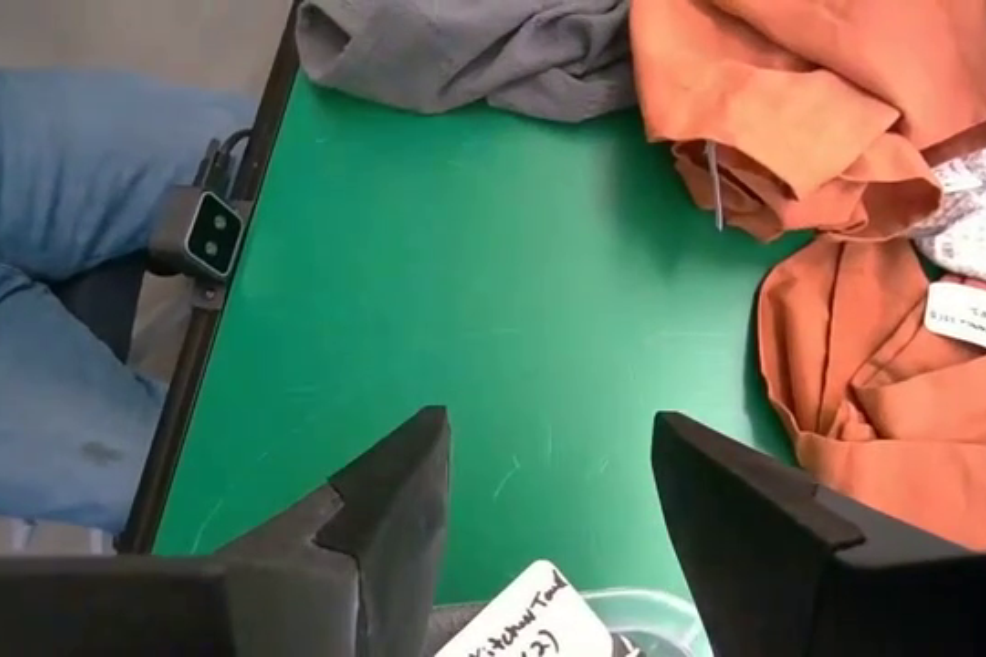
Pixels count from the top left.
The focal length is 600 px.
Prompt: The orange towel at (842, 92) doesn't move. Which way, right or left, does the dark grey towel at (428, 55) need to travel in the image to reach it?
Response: right

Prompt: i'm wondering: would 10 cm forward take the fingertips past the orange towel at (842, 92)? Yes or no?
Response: no

